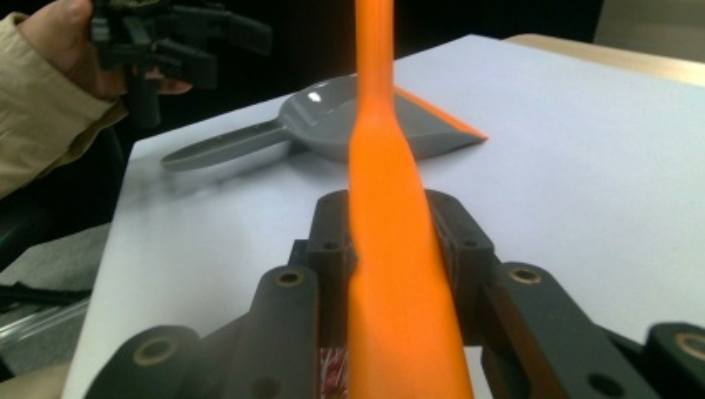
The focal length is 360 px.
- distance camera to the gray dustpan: 15.0 inches
